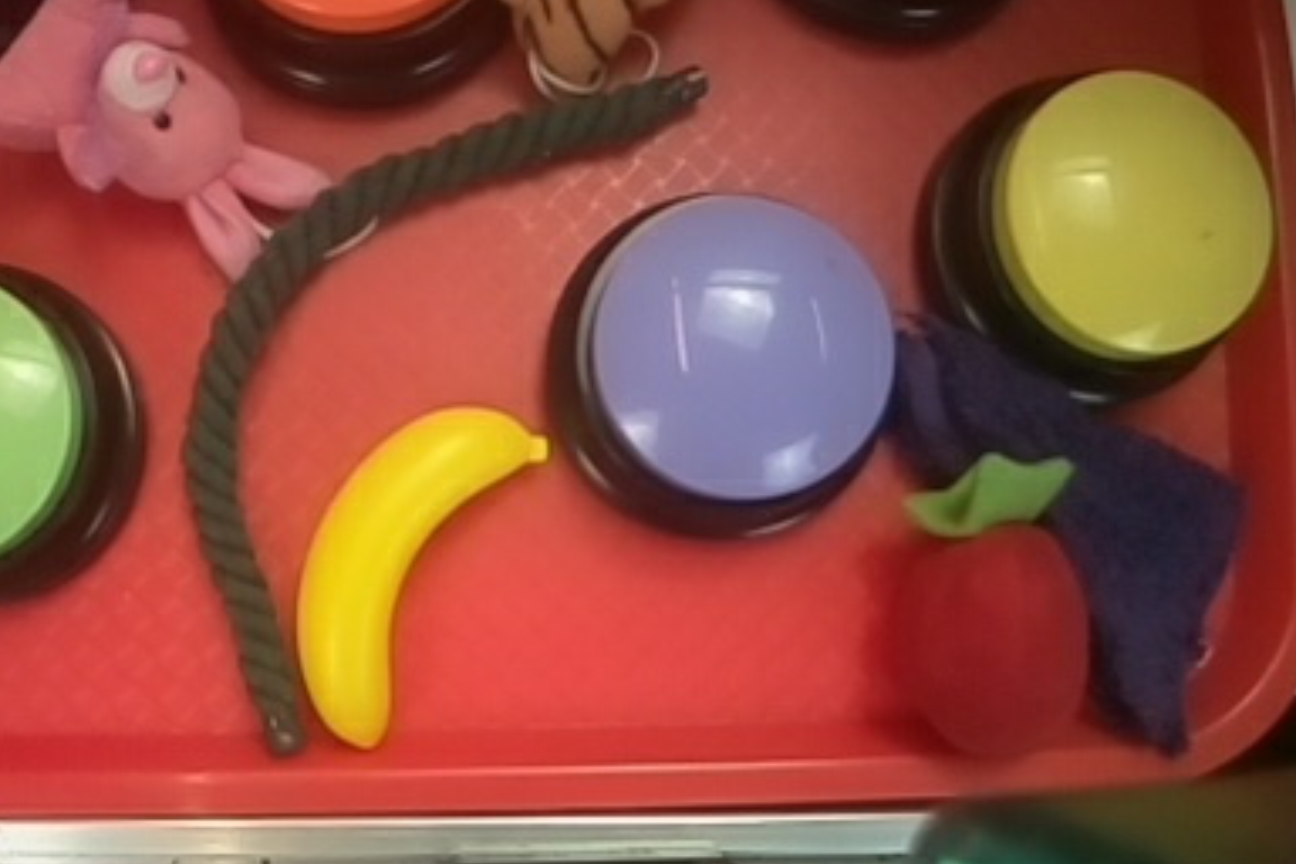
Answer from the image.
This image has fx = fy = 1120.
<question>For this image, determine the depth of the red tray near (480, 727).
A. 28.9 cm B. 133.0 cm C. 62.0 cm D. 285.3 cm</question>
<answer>A</answer>
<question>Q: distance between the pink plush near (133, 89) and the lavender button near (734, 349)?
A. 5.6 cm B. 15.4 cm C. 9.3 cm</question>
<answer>B</answer>
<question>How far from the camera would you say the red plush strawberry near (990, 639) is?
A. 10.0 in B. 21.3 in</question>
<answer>A</answer>
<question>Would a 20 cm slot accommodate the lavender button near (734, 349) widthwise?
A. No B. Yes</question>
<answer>B</answer>
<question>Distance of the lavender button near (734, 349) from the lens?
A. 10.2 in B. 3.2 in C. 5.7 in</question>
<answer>A</answer>
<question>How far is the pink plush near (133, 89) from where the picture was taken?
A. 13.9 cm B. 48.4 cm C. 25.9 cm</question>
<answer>C</answer>
